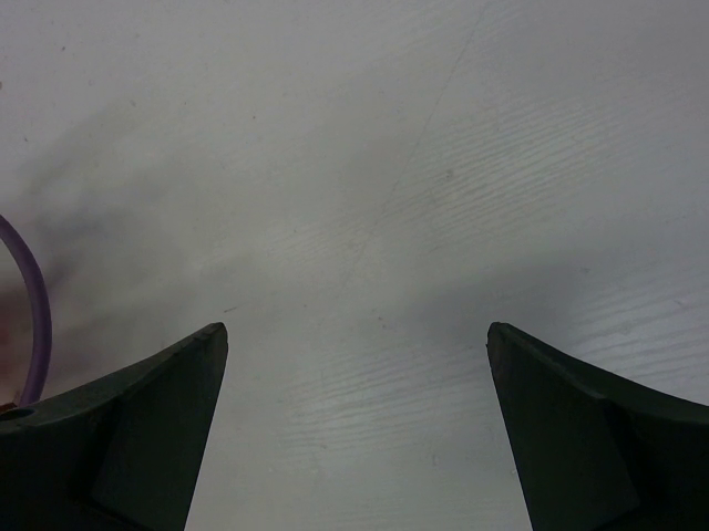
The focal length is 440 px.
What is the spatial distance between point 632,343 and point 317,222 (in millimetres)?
158

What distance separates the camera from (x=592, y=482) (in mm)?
83

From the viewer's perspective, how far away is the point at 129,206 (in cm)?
28.0

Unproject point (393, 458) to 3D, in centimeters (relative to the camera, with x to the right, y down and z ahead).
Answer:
(1.6, 9.9, 23.1)

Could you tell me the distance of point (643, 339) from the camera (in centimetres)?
18.2

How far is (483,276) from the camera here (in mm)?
204

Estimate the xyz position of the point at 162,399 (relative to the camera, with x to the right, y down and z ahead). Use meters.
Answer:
(-0.047, 0.030, 0.101)

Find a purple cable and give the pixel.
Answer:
(33, 298)

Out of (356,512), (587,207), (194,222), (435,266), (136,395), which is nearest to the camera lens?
(136,395)

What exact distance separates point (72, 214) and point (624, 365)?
0.343 meters

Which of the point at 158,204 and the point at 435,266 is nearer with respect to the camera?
the point at 435,266

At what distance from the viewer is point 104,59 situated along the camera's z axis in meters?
0.272

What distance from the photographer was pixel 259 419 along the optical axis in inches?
10.26

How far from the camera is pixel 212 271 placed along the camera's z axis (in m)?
0.262

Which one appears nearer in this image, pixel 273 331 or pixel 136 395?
pixel 136 395

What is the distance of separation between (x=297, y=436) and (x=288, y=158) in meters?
0.158

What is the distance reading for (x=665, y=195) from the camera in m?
0.174

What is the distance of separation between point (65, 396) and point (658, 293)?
0.672ft
